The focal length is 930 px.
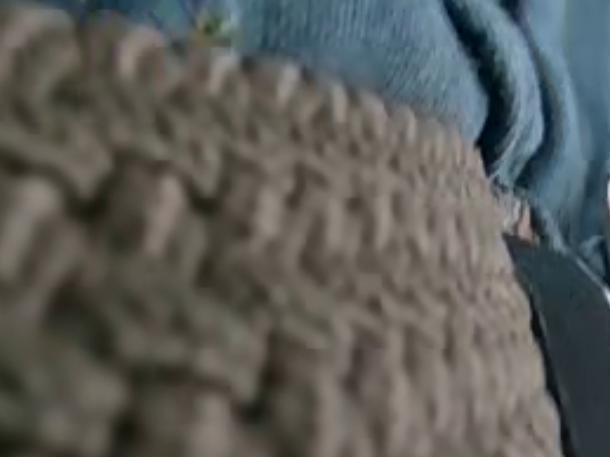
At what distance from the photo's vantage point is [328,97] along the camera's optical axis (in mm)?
68

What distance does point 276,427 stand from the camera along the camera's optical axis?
5.3cm

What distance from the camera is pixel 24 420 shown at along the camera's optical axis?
49 mm

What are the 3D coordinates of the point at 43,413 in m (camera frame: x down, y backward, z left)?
(0.010, -0.049, 0.013)

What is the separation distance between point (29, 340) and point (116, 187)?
12 mm

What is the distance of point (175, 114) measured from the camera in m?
0.065

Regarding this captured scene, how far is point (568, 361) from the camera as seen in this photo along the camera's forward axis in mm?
67

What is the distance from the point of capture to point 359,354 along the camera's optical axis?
60 millimetres

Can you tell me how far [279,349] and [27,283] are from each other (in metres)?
0.015

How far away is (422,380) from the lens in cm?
6.2

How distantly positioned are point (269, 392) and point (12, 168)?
0.065 ft

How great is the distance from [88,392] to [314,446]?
0.013 metres

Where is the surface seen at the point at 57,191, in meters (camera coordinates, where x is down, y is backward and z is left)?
(-0.002, -0.056, 0.015)

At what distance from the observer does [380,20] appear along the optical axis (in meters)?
0.092

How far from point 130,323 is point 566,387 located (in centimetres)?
3.1

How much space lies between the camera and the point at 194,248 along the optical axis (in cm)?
5.9

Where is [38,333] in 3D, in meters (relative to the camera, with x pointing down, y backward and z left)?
(0.006, -0.051, 0.014)
